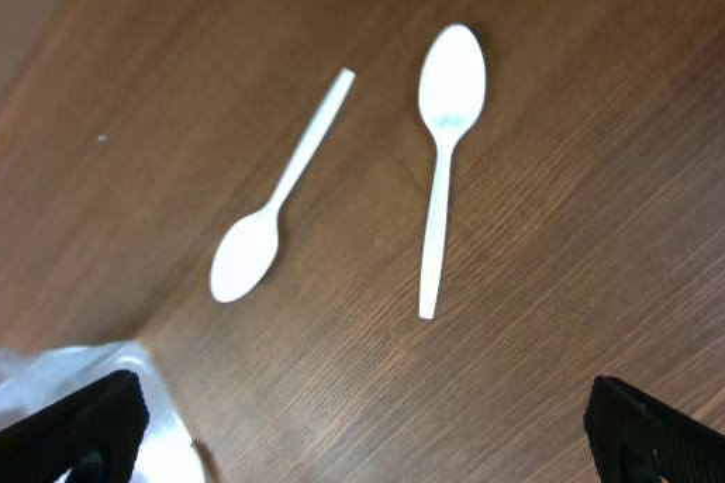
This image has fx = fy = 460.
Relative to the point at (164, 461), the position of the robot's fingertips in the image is higher.
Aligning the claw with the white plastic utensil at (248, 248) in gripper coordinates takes 7.8 centimetres to the left and 6.6 centimetres down.
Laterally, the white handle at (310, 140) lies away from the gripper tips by 3.7 centimetres to the left.
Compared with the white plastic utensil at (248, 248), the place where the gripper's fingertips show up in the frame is lower.
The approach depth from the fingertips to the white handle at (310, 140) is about 22.3 centimetres.
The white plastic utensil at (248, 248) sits 22.0 centimetres from the gripper's fingertips.
